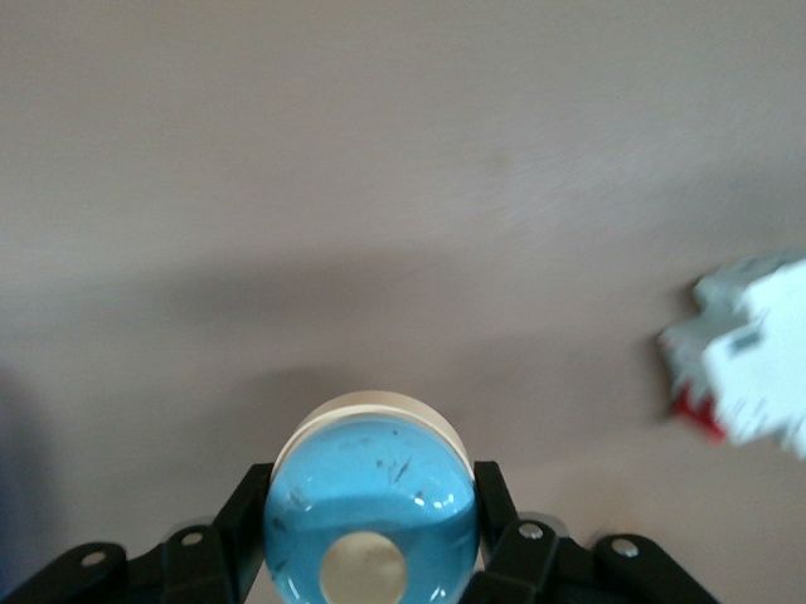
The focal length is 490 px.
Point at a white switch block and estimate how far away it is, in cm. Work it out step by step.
Location: (737, 357)
Edges: (732, 264), (732, 443)
Apparent span = 443 - 264 = 179 px
True span ≈ 7.8 cm
Distance from the camera = focal length * true span / apparent span = 490 * 7.8 / 179 = 21.4 cm
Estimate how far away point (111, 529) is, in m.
0.243
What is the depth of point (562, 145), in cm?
21.9
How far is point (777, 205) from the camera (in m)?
0.223
